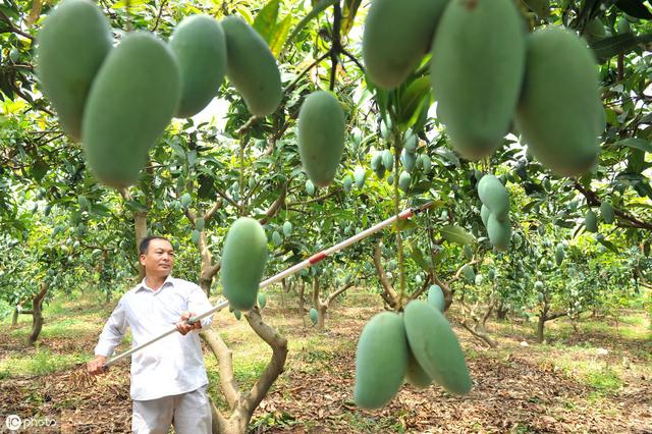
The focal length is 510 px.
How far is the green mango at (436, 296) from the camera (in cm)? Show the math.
Edge pixels: (436, 284), (436, 309)
Actual span ≈ 5.1 cm
Apparent span = 309 - 284 = 25 px
Distance from the camera = focal length × actual span / apparent span = 510 × 5.1 / 25 = 104.0 cm
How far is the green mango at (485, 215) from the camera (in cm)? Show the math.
Edge pixels: (485, 205), (485, 227)
Actual span ≈ 5.3 cm
Apparent span = 227 - 205 = 22 px
Distance from the camera = focal length × actual span / apparent span = 510 × 5.3 / 22 = 122.9 cm
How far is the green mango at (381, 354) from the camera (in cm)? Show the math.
Edge pixels: (384, 311), (379, 407)
Actual span ≈ 10.7 cm
Apparent span = √((384 - 379)² + (407 - 311)²) = 96 px
Distance from the camera = focal length × actual span / apparent span = 510 × 10.7 / 96 = 56.8 cm
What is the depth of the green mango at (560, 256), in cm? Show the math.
Edge pixels: (559, 243), (559, 265)
Actual span ≈ 14.8 cm
Apparent span = 265 - 243 = 22 px
Distance from the camera = focal length × actual span / apparent span = 510 × 14.8 / 22 = 343.1 cm
